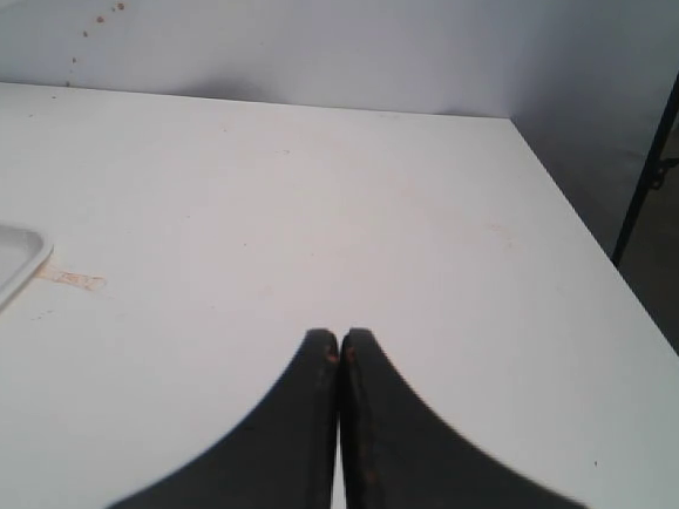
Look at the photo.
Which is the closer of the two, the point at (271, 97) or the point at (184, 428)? the point at (184, 428)
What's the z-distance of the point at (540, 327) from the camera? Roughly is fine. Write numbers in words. sixteen inches
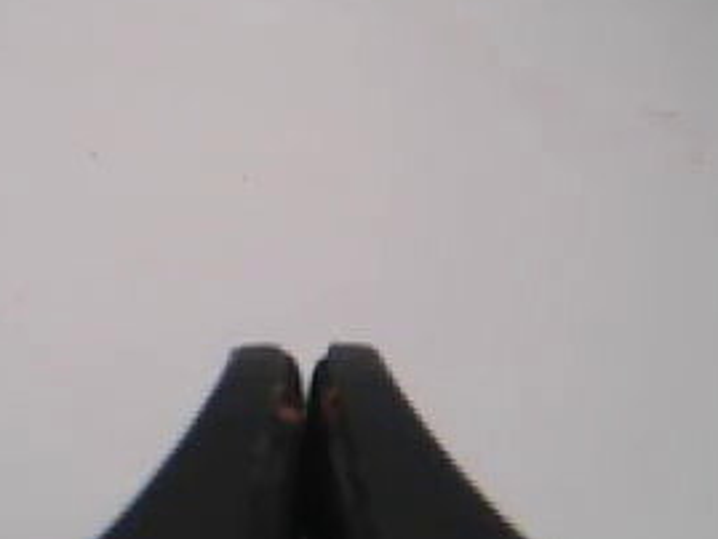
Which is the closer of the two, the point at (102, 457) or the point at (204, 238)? the point at (102, 457)
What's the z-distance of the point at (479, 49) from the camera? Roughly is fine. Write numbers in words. twenty-one inches
